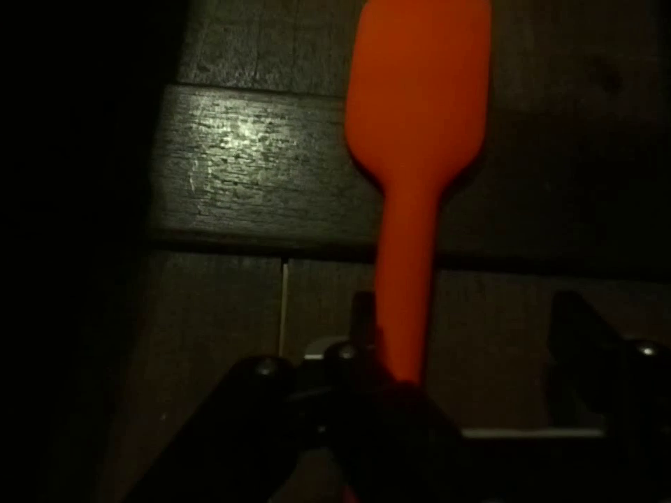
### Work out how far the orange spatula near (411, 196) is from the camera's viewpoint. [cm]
about 18.8 centimeters

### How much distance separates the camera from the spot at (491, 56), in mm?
about 225 millimeters

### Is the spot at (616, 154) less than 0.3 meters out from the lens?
yep

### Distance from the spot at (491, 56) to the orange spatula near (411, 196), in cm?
about 8.7 centimeters

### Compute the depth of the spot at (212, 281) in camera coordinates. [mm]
about 193 millimeters

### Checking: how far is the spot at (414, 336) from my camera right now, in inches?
about 6.8 inches

